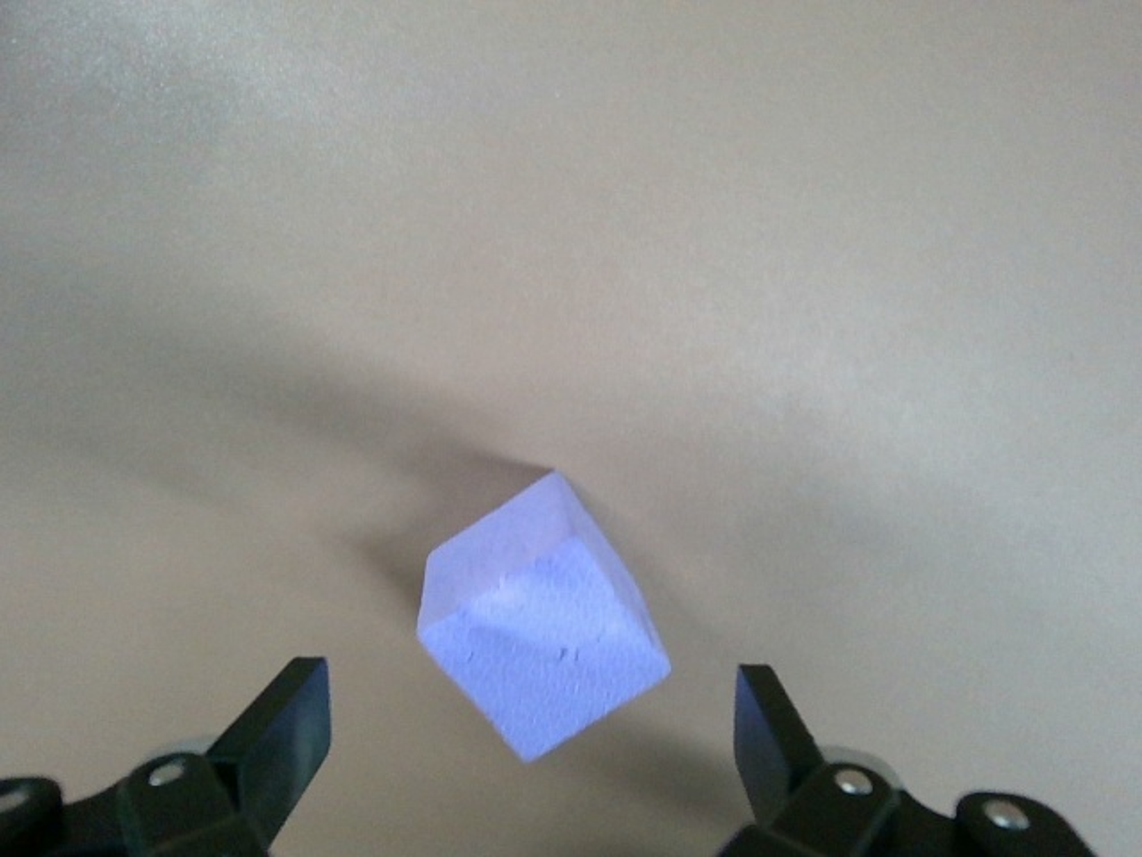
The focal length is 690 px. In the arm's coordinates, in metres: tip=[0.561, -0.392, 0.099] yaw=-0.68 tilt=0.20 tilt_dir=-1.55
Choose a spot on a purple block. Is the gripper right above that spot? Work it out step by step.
Purple block: pixel (537, 624)
Where the gripper would land: (522, 612)
Error right in the picture ≈ 0.005 m
Error up in the picture ≈ -0.004 m
Picture right, in the arm's axes = (cos(yaw), sin(yaw)) = (cos(-0.68), sin(-0.68)) = (0.778, -0.629)
Picture up, in the arm's axes = (-sin(yaw), cos(yaw)) = (0.629, 0.778)
Move = error right × picture right + error up × picture up = 0.005 × (0.778, -0.629) + (-0.004) × (0.629, 0.778) = (0.001, -0.006) m
Goal = tip + move = (0.561, -0.392) + (0.001, -0.006) = (0.562, -0.398) m
Distance to move = √(0.001² + (-0.006)²) = 0.006 m
Lined up (within 0.02 m)? 0.006 < 0.02, so yes
